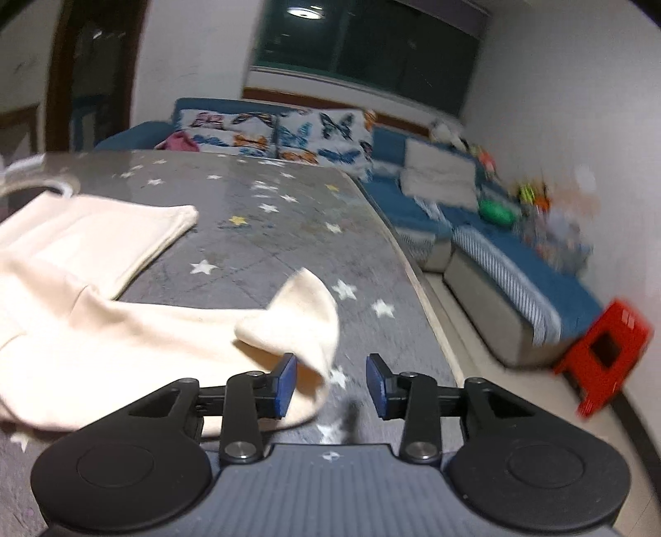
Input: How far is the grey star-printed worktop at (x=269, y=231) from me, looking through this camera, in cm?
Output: 32.4 cm.
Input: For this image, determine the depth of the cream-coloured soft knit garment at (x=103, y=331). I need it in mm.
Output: 157 mm.
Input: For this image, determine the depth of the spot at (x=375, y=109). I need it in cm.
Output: 222.0 cm.
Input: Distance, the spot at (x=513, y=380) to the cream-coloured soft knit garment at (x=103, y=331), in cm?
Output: 142.5 cm.
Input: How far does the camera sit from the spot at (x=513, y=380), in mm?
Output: 1140 mm.
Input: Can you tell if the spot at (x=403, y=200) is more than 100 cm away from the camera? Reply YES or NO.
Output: YES.
